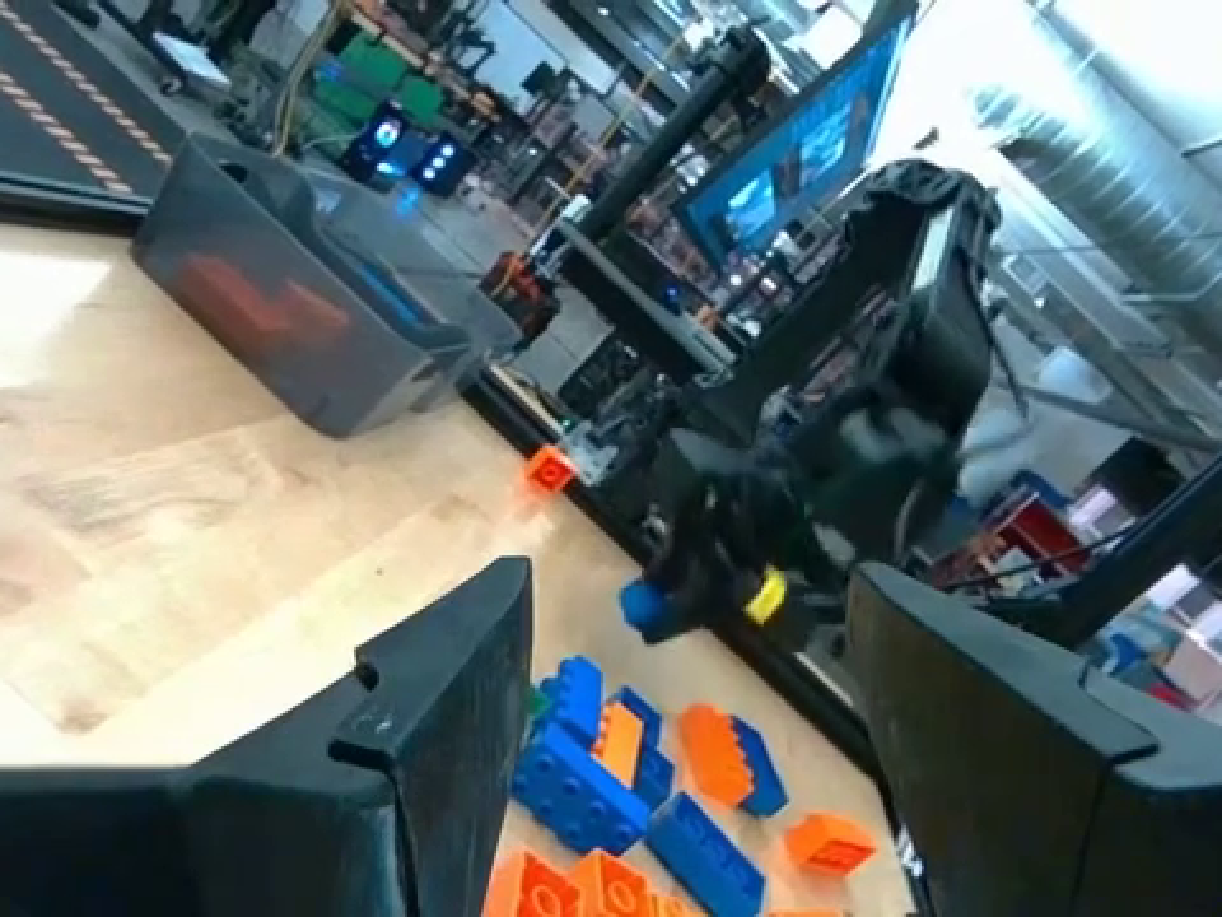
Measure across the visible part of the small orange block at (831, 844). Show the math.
Physical span ≈ 5.6 cm
Edge pixels: (785, 833), (869, 853)
Apparent span = √((869 - 785)² + (853 - 833)²) = 86 px
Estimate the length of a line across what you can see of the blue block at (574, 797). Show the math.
Physical span ≈ 3.6 cm
Edge pixels: (546, 826), (604, 768)
Apparent span = √((604 - 546)² + (826 - 768)²) = 82 px
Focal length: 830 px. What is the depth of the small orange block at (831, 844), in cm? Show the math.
Distance = focal length · physical span / apparent span = 830 · 5.6 / 86 = 54.0 cm
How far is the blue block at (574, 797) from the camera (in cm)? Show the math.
Distance = focal length · physical span / apparent span = 830 · 3.6 / 82 = 36.4 cm
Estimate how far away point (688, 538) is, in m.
0.51
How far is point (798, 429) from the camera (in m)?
0.51
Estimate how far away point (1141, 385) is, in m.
4.71
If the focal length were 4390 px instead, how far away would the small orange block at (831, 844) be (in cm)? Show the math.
Distance = focal length · physical span / apparent span = 4390 · 5.6 / 86 = 285.9 cm
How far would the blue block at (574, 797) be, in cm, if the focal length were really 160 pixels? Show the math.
Distance = focal length · physical span / apparent span = 160 · 3.6 / 82 = 7.0 cm
